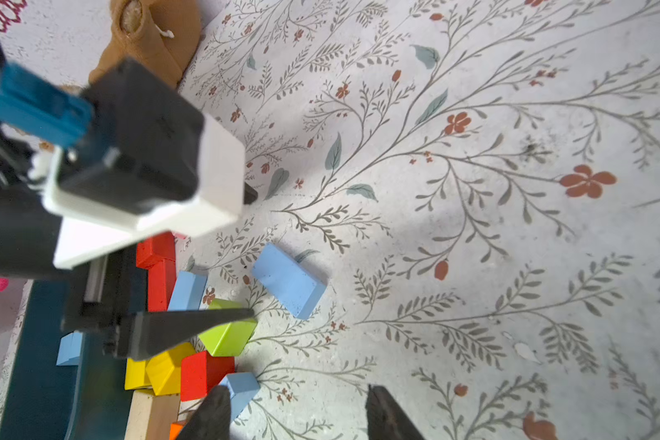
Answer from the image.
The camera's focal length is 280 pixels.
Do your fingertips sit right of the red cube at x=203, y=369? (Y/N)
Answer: Y
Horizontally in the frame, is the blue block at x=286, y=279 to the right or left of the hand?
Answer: left
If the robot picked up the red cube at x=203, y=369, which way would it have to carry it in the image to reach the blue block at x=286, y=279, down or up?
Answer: up
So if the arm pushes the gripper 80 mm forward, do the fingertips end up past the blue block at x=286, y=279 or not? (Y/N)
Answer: N
